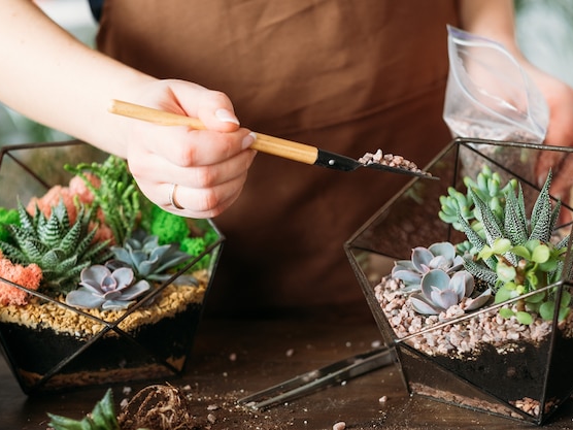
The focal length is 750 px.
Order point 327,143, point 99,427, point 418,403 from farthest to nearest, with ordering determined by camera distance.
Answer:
point 327,143
point 418,403
point 99,427

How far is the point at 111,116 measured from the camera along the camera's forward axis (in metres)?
0.77

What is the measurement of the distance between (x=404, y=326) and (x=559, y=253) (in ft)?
0.48

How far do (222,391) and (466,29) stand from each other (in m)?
0.66

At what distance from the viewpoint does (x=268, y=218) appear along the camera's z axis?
1047 mm

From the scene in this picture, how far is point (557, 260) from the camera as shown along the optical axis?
0.61 m

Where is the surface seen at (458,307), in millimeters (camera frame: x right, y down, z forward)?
(146, 79, 631)

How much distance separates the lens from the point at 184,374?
2.65 feet

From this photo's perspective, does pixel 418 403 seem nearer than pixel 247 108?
Yes

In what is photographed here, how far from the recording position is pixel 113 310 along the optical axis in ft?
2.39

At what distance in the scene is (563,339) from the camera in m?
0.62

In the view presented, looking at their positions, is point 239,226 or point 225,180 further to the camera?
point 239,226

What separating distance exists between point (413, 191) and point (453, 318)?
0.67 feet

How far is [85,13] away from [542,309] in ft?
6.61

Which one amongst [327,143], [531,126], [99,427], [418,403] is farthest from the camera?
[327,143]

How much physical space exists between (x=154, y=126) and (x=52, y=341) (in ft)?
0.78

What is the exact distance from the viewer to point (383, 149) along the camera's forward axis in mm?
1062

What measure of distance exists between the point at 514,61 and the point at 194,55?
0.40m

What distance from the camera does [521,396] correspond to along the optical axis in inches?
25.6

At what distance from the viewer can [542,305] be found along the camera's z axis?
601 mm

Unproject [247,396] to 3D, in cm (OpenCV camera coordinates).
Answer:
(-4, 18, 74)

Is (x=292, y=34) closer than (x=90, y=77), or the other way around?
(x=90, y=77)

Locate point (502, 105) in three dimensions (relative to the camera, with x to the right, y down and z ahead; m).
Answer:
(0.25, -0.13, 0.86)
